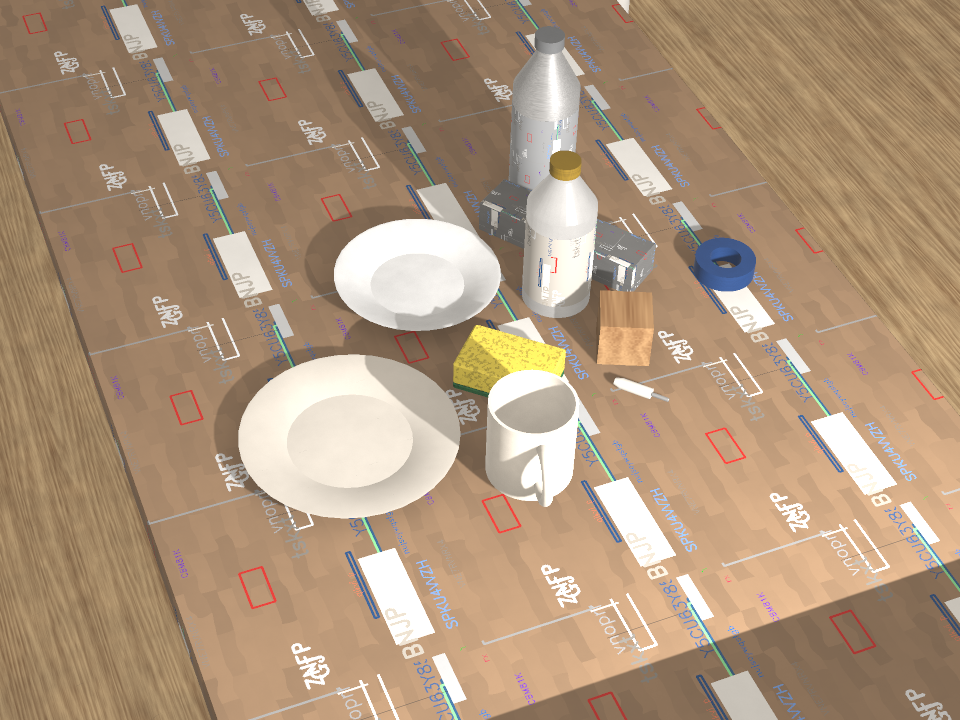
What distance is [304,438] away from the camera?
1565mm

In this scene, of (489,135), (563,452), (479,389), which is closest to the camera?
(563,452)

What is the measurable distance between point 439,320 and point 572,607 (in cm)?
35.7

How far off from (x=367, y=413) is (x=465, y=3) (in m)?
0.703

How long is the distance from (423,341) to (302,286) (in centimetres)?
14.6

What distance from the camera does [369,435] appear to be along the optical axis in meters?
1.569

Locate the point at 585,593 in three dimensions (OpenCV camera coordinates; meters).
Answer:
(0.090, 0.200, 1.451)

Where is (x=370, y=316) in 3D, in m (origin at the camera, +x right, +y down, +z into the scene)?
(-0.107, -0.043, 1.662)

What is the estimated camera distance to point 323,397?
5.253 ft

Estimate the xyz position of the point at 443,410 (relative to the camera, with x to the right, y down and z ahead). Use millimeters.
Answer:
(-34, 47, 1582)

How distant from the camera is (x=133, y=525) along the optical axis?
7.884 feet

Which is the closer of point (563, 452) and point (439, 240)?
point (563, 452)

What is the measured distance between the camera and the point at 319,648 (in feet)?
4.609

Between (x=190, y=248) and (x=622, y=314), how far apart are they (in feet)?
1.511

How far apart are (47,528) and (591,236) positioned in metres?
1.105

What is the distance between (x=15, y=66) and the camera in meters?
1.971

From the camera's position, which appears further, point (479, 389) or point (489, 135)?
point (489, 135)

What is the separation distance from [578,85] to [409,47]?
357 millimetres

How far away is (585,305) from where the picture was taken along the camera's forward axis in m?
1.703

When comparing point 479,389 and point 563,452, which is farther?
point 479,389

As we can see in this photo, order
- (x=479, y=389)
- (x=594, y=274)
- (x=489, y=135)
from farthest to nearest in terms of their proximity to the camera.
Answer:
(x=489, y=135) → (x=594, y=274) → (x=479, y=389)

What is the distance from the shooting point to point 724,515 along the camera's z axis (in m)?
1.516

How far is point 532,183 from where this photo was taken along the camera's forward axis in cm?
178.0
